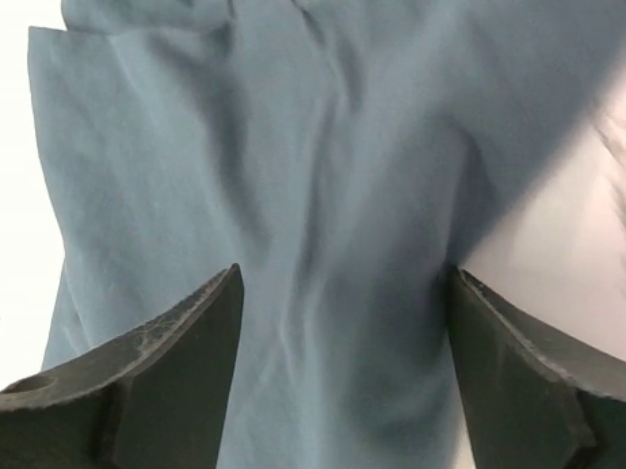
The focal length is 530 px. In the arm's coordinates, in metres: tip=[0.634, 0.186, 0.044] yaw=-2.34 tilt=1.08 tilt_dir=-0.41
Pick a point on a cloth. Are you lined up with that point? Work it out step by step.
Cloth: at (325, 220)
Going straight down, the gripper lands at: (364, 280)
Offset right in the picture ≈ -0.015 m
Offset up in the picture ≈ 0.019 m
Picture right, in the arm's axes = (cos(yaw), sin(yaw)) = (cos(-2.34), sin(-2.34)) = (-0.696, -0.718)
Picture up, in the arm's axes = (-sin(yaw), cos(yaw)) = (0.718, -0.696)
Move = offset right × picture right + offset up × picture up = -0.015 × (-0.696, -0.718) + 0.019 × (0.718, -0.696) = (0.024, -0.002) m
Goal = tip + move = (0.634, 0.186) + (0.024, -0.002) = (0.658, 0.184) m
Length of the move = √(0.024² + (-0.002)²) = 0.024 m
Lined up (within 0.02 m)? 0.024 ≥ 0.02, so no
